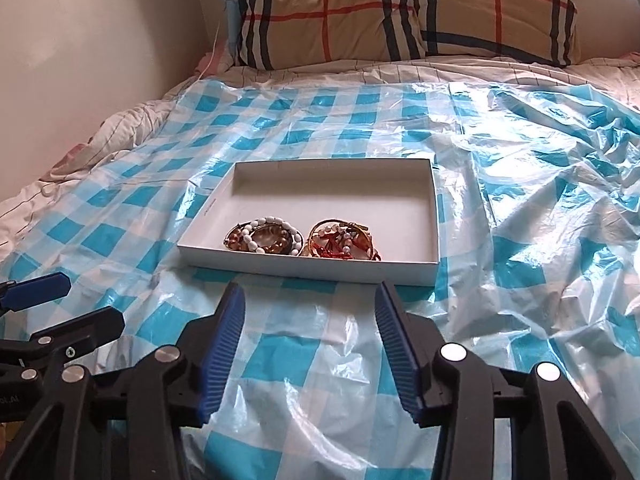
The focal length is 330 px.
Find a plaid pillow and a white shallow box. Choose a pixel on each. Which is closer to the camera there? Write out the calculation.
Plaid pillow: pixel (297, 22), depth ~ 94.9 cm
White shallow box: pixel (389, 196), depth ~ 42.3 cm
Comparison: 42.3 < 94.9
Answer: white shallow box
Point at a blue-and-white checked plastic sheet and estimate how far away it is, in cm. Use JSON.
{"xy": [589, 239], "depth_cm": 26.7}
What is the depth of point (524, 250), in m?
0.285
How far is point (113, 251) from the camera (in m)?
0.412
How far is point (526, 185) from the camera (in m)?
0.345
